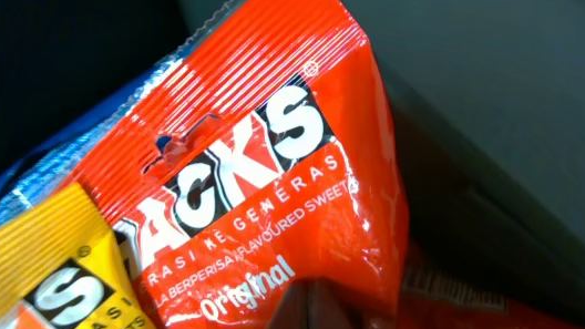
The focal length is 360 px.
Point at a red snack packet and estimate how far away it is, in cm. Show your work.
Pixel: (258, 206)
Edges: (130, 270), (388, 109)
Span in the image = sqrt((388 - 130)^2 + (270 - 109)^2) = 304 px
Actual span ≈ 8.3 cm
Distance from the camera = focal length * actual span / span in the image = 360 * 8.3 / 304 = 9.8 cm
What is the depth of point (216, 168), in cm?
9.4
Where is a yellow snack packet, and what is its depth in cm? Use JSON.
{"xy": [52, 324], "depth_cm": 9.4}
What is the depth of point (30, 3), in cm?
10.3
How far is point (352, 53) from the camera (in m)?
0.087
